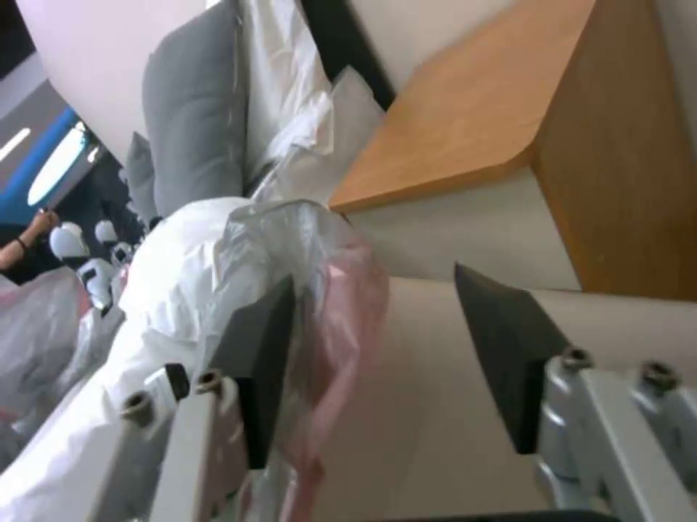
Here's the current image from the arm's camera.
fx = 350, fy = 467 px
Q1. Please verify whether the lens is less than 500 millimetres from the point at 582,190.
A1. yes

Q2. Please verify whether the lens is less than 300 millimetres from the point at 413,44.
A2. no

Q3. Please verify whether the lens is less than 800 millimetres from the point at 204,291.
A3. yes

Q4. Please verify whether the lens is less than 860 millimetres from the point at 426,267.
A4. yes

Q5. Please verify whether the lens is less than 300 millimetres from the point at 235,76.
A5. no

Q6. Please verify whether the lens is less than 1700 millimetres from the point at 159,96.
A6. yes

